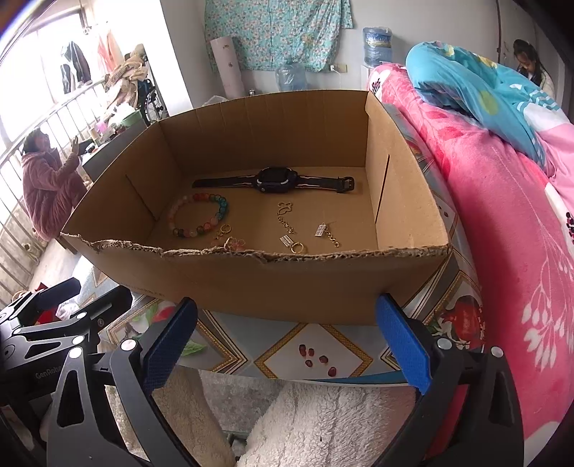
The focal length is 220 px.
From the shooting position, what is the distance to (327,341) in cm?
16.2

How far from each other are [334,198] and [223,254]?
0.192 meters

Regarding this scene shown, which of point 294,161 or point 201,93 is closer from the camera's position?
point 294,161

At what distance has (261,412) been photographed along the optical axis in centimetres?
13.2

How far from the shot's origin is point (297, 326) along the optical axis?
173 millimetres

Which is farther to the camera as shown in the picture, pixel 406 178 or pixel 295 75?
pixel 295 75

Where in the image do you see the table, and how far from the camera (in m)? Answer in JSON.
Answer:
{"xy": [323, 345], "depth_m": 0.160}

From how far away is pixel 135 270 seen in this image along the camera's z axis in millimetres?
137

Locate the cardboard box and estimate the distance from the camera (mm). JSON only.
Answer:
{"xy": [250, 284], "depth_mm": 114}

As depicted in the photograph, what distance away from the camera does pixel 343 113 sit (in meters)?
0.227

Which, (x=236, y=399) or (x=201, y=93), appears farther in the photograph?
(x=201, y=93)

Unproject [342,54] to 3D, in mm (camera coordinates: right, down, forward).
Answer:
(513, -1621, 1407)

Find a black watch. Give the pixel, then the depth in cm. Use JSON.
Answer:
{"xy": [276, 180], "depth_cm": 26.8}

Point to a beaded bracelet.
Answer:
[198,216]

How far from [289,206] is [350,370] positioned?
0.607 feet

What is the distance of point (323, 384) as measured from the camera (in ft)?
0.461

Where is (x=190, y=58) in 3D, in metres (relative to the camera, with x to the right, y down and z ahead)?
(-0.779, -1.486, 1.262)

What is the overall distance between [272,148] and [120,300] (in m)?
0.253

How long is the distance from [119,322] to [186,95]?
1.847 metres

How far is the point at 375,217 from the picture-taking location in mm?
220

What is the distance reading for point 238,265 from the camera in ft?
0.321
